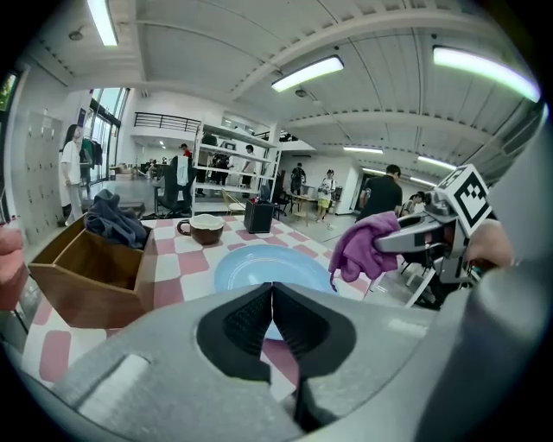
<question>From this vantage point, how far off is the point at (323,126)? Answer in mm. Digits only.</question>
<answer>2873</answer>
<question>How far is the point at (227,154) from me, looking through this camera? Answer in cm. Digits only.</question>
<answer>259.8</answer>
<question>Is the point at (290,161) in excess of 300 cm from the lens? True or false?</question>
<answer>true</answer>
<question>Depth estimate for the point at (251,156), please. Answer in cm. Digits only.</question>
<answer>273.9</answer>
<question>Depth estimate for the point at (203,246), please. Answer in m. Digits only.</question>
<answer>0.344</answer>
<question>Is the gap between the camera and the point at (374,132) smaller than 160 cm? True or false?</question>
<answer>false</answer>
